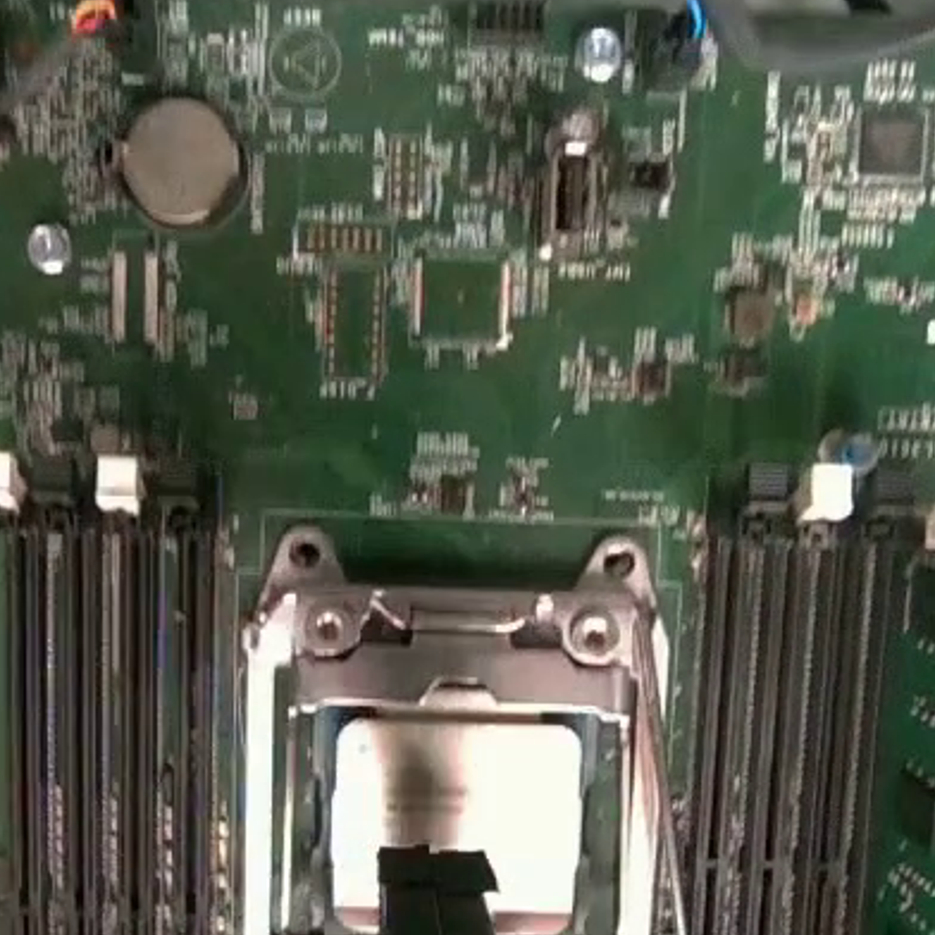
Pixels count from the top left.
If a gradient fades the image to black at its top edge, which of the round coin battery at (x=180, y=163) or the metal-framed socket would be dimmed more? the round coin battery
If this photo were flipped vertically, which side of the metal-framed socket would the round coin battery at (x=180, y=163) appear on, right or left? left
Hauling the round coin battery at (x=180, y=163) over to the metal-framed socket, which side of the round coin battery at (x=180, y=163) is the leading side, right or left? right
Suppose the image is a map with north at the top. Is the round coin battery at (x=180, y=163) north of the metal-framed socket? yes
